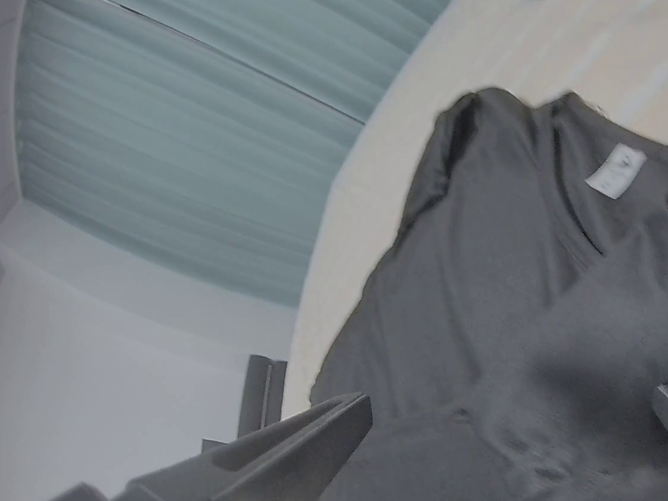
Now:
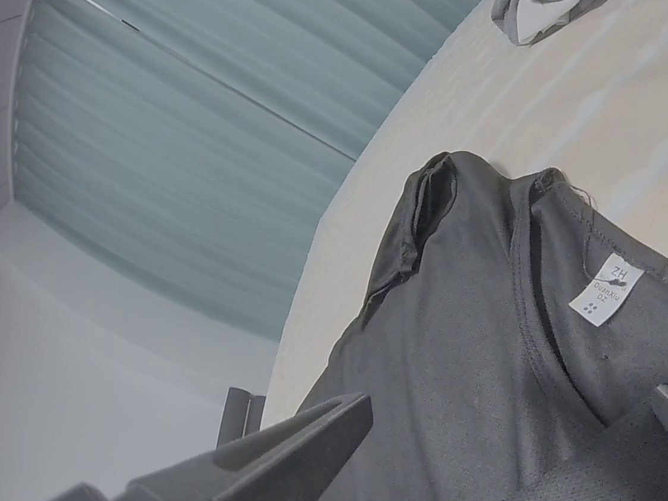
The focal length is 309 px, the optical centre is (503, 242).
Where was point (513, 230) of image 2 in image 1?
[538, 140]
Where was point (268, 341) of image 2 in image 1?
[286, 307]
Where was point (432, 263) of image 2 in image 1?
[462, 184]
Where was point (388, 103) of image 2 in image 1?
[393, 63]
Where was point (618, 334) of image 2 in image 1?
[627, 200]
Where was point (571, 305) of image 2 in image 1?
[589, 183]
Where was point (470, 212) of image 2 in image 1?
[497, 135]
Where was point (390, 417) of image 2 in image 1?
[426, 321]
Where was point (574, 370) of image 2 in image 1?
[594, 233]
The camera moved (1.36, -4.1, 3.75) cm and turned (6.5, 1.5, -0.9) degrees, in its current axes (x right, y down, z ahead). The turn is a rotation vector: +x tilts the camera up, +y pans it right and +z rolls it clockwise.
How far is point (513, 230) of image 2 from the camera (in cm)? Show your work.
Match in image 1: (538, 140)
Lens distortion: small
Without the rotation = (538, 140) rotated by (-6.5, -1.5, 0.9) degrees = (530, 178)
Parallax in y = 178 - 230 = -52 px
Pixels from centre = 178 - 242 = -64 px
Depth = (focal length × move down - pixels from centre × move ahead) / parallax = (309 × (-4.1) - (-64) × 3.75) / (-52) = (-1266.9 - (-240)) / (-52) = -1026.9 / (-52) = 19.7 cm
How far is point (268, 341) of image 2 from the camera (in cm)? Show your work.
Match in image 1: (286, 307)
Lens distortion: too large to triangulate
Estimated depth ≈ 200.9 cm
